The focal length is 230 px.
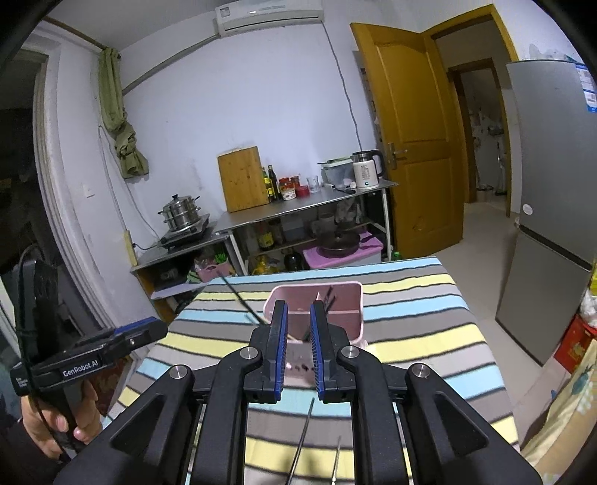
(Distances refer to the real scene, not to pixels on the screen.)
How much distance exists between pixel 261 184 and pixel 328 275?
1.153m

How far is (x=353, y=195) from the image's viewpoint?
133.1cm

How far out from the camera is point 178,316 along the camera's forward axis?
0.598 m

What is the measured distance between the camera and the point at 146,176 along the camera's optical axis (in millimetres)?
1471

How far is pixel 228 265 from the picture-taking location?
1.381 meters

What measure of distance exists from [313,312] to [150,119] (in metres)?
1.982

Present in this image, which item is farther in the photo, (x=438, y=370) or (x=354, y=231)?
(x=354, y=231)

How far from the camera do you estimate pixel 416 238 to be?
1687mm

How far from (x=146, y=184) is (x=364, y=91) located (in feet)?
6.317

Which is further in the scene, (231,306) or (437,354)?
(231,306)

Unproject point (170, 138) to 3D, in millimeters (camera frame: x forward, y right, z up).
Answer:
(1420, -972, 860)

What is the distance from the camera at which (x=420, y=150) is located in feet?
4.657

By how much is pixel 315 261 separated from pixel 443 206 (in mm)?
1207

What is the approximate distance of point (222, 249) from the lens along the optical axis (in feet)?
4.559

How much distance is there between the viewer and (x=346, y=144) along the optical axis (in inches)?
65.46

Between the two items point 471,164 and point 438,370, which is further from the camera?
point 471,164

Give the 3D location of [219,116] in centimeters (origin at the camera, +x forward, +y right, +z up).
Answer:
(143.9, -57.8, 100.4)
